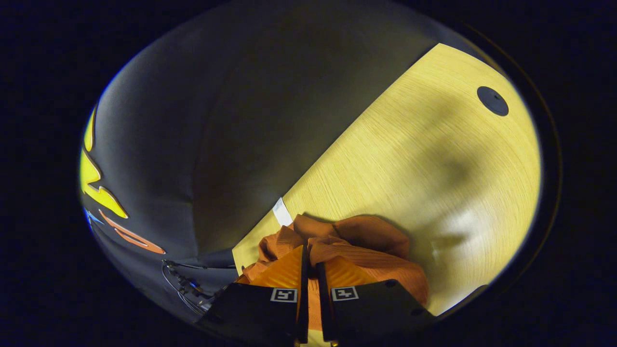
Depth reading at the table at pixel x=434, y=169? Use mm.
150
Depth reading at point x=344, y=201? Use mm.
247
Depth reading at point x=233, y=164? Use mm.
192
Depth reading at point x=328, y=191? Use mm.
277
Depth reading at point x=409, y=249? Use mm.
149
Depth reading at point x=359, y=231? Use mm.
191
